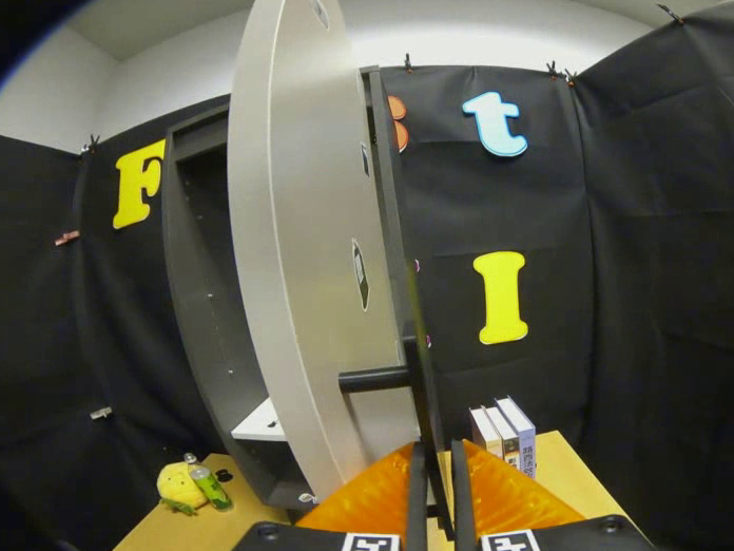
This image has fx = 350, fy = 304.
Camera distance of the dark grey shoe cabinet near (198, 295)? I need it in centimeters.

It's about 56.8 centimeters away.

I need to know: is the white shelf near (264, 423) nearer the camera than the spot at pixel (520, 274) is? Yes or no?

yes

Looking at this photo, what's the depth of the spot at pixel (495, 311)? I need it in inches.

37.4 inches from the camera.

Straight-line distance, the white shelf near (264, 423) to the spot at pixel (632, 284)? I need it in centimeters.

103.3 centimeters or so.

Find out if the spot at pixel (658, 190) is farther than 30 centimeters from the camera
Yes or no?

yes

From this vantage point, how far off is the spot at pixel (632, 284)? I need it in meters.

0.793 meters, roughly.

